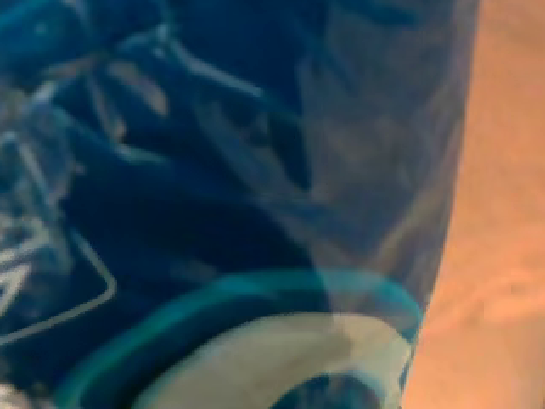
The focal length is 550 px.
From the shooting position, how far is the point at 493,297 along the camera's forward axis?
0.397 meters

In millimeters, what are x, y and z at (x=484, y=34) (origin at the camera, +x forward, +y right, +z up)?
(326, 130, 104)

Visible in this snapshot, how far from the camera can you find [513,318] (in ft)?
1.368

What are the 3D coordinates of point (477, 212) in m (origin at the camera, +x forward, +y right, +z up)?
(0.366, 0.138, -0.006)

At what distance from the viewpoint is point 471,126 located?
1.121ft

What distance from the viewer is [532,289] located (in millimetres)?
422

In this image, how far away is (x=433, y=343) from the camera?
0.375 meters

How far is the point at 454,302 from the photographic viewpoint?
37.6 cm

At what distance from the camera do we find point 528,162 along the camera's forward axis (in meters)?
0.381

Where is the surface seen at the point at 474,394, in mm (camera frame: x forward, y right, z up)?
(414, 151, -141)

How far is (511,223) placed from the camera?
38.8 cm

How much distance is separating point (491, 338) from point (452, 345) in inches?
1.70

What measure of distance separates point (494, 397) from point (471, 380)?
41mm

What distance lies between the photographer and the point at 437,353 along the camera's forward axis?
0.379m

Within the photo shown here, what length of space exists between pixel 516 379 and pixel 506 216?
146 millimetres
